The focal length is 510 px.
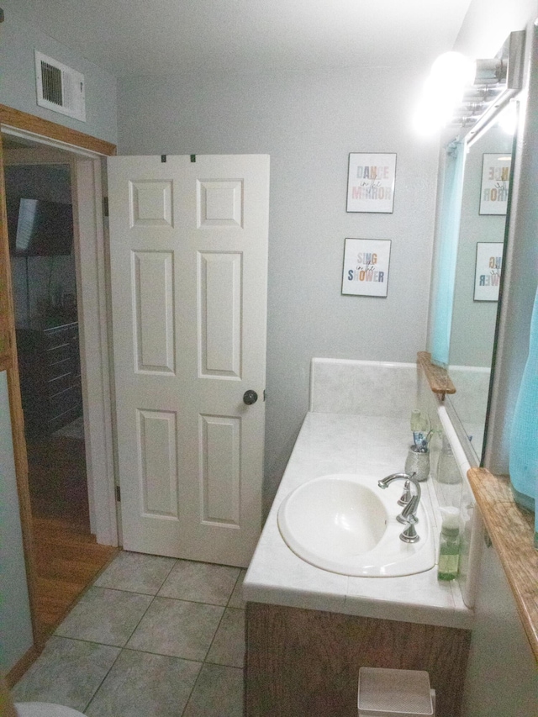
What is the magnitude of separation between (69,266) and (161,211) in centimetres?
284

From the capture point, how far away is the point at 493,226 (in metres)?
1.19

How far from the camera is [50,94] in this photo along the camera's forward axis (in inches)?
78.5

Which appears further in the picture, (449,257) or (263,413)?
(263,413)

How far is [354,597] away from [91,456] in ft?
6.13

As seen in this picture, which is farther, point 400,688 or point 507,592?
point 400,688

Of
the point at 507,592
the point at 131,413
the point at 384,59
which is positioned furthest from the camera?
the point at 131,413

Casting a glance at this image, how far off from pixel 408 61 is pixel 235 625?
2512mm

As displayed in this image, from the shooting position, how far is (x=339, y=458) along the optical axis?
203cm

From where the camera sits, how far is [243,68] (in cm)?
230

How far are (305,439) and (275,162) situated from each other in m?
1.27

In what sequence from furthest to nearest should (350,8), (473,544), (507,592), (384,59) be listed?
1. (384,59)
2. (350,8)
3. (473,544)
4. (507,592)

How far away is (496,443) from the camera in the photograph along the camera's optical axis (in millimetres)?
1092

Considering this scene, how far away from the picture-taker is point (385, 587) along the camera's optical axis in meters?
1.26

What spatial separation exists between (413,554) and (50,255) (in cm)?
405

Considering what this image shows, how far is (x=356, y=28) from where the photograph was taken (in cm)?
188

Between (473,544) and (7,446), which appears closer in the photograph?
(473,544)

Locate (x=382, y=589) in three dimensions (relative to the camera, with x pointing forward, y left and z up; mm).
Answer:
(1250, -275, -561)

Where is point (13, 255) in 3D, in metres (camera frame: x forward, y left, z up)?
(4.35, 2.16, 0.87)

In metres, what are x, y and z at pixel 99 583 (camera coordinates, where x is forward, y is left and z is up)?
(2.49, 0.82, -1.09)

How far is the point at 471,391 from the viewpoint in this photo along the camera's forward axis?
4.45ft

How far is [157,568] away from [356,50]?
2541mm

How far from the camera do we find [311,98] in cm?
229
